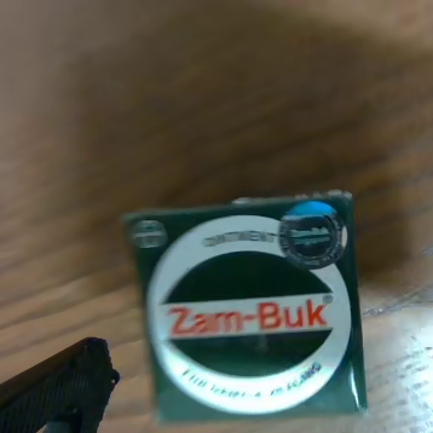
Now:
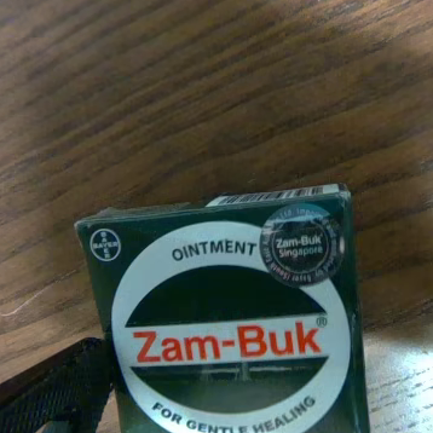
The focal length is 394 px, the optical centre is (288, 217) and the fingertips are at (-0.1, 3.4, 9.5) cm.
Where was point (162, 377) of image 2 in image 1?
[192, 347]
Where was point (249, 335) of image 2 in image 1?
[267, 310]
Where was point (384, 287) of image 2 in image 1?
[378, 278]
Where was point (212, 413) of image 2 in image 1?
[233, 378]
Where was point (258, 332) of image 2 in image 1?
[274, 308]
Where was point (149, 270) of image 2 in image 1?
[184, 255]
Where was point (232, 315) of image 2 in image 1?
[253, 293]
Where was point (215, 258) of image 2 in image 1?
[241, 245]
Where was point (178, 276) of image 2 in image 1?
[209, 260]
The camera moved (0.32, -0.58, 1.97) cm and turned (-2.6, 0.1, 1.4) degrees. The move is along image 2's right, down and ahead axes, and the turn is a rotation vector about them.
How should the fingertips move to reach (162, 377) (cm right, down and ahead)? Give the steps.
Match in image 1: (192, 347)
Lens distortion: small
Without the rotation = (192, 347) rotated by (2.6, -0.1, -1.4) degrees = (196, 330)
Shift in y = 330 - 377 = -47 px
Pixels from centre = 330 - 217 = 113 px
Depth = (focal length * move down - pixels from centre * move ahead) / shift = (394 * (-0.58) - 113 * 1.97) / (-47) = (-228.52 - 222.61) / (-47) = -451.13 / (-47) = 9.6 cm
Right of the camera = (x - centre x) * depth / focal length = (162 - 288) * 9.6 / 394 = -3.1 cm
Down from the camera = (y - centre y) * depth / focal length = (377 - 217) * 9.6 / 394 = 3.9 cm
From the fingertips = (right, down, depth) - fingertips = (-3.1, 3.9, 9.6) - (-0.1, 3.4, 9.5) = (-3.0, 0.5, 0.1) cm
Between the fingers? maybe
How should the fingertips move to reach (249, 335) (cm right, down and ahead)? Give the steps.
Match in image 1: (267, 310)
Lens distortion: small
Without the rotation = (267, 310) rotated by (2.6, -0.1, -1.4) degrees = (269, 292)
Shift in y = 292 - 335 = -43 px
Pixels from centre = 292 - 217 = 75 px
Depth = (focal length * move down - pixels from centre * move ahead) / shift = (394 * (-0.58) - 75 * 1.97) / (-43) = (-228.52 - 147.75) / (-43) = -376.27 / (-43) = 8.8 cm
Right of the camera = (x - centre x) * depth / focal length = (249 - 288) * 8.8 / 394 = -0.9 cm
Down from the camera = (y - centre y) * depth / focal length = (335 - 217) * 8.8 / 394 = 2.6 cm
From the fingertips = (right, down, depth) - fingertips = (-0.9, 2.6, 8.8) - (-0.1, 3.4, 9.5) = (-0.8, -0.8, -0.7) cm
Between the fingers? yes
